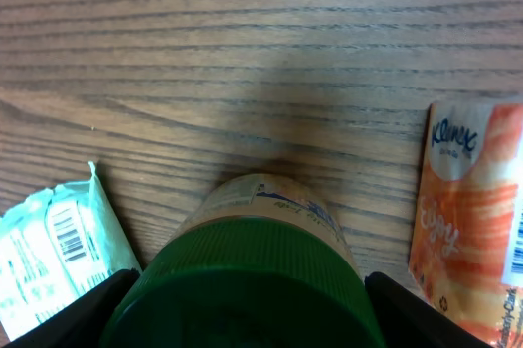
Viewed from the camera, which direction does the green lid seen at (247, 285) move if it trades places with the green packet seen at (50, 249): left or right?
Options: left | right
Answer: left
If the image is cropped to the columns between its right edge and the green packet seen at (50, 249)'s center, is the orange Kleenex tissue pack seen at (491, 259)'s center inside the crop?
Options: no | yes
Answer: yes
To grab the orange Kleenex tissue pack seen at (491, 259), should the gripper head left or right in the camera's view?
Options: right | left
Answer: right
